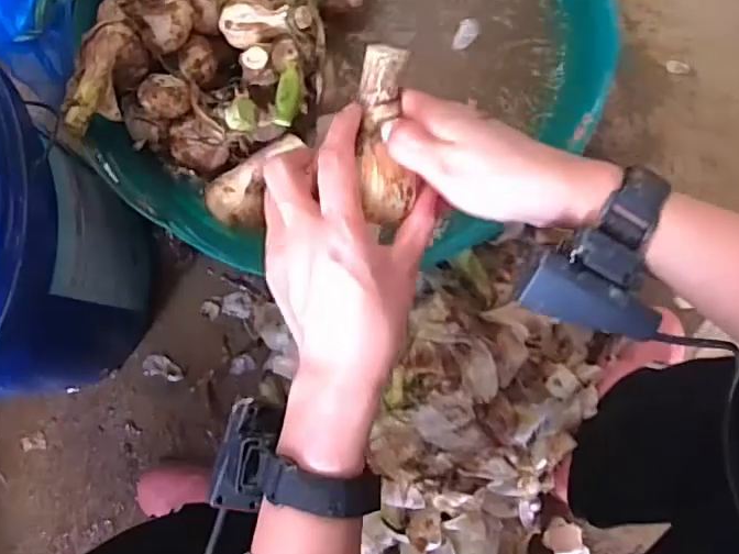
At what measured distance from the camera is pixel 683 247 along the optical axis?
30.4 cm

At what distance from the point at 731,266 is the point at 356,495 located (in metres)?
0.22

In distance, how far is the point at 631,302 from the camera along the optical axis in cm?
30.7

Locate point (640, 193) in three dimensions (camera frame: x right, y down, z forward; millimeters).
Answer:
(129, -38, 303)

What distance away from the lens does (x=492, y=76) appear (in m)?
0.68

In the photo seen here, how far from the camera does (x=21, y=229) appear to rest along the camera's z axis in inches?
16.23

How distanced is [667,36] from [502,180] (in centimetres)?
65.2

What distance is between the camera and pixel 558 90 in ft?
2.14

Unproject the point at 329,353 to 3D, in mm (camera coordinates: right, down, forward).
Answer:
(-20, 40, 347)

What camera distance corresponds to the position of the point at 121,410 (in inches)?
29.16

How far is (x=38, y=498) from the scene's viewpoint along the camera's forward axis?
0.75 m

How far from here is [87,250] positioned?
21.54 inches

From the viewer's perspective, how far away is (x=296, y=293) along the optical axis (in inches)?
13.88

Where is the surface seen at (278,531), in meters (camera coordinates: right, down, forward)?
(-0.049, 0.137, 0.342)

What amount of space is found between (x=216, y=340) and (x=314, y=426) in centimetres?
43.0
